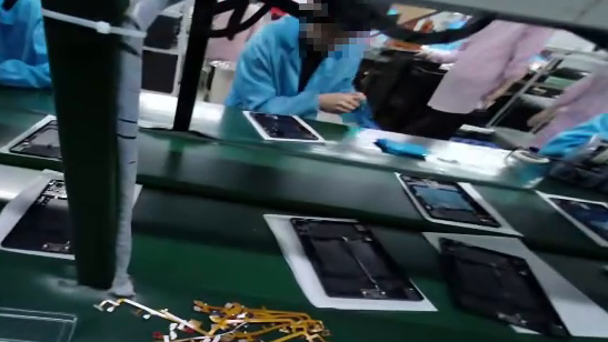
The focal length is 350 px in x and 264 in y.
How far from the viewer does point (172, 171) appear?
998 millimetres

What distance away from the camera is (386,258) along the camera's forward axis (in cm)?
67.6

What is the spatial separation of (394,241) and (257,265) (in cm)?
32.1

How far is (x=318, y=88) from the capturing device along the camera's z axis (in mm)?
1510

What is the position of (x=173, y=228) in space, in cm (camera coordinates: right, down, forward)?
(-21.3, 12.0, 55.7)

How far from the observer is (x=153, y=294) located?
0.392m

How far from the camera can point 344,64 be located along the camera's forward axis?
152.1 centimetres

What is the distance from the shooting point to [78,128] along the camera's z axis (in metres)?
0.238

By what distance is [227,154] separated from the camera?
1005 mm

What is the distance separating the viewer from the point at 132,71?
0.783ft

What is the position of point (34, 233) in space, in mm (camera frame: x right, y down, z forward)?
(-400, 107, 430)

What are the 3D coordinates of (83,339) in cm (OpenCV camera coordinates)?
(-23.2, 23.8, 28.9)

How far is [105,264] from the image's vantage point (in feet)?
1.075
